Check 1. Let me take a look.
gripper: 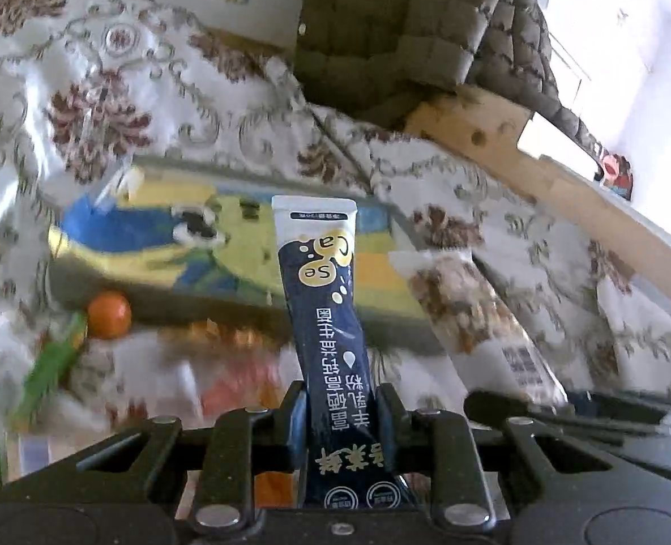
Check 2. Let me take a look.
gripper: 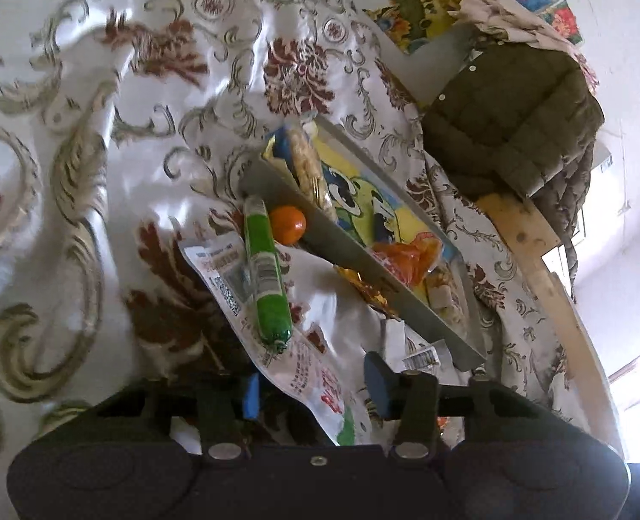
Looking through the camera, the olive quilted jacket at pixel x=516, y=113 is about 0.674 m away.
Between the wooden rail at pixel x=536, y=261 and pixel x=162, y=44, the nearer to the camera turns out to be pixel x=162, y=44.
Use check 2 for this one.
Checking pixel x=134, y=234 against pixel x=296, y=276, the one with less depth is pixel x=134, y=234.
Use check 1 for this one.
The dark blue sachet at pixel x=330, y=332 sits 0.154 m from the camera.
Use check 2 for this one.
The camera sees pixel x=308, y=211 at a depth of 0.270 m.
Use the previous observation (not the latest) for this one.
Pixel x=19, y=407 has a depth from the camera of 0.165 m.
